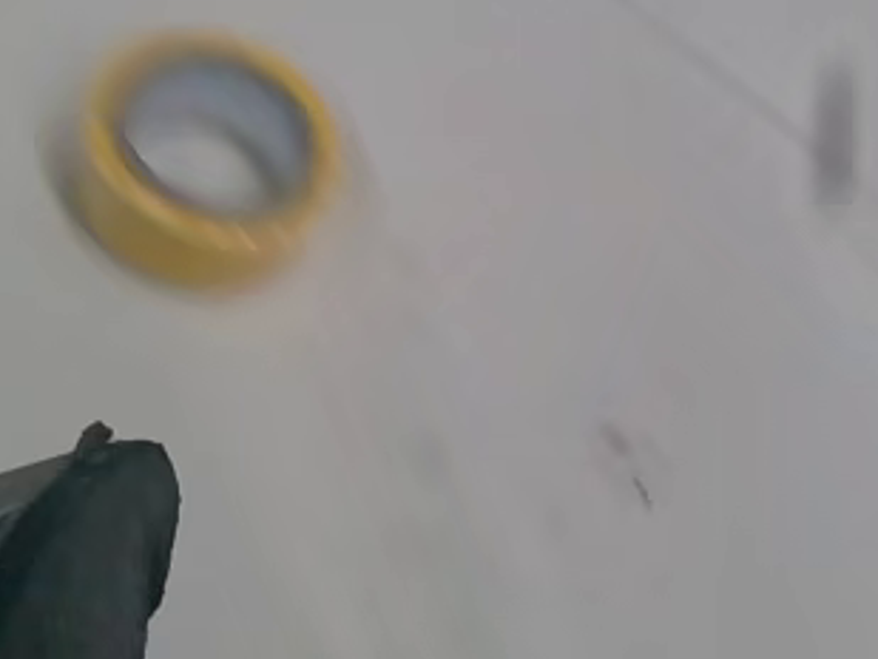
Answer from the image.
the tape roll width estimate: 45 mm.
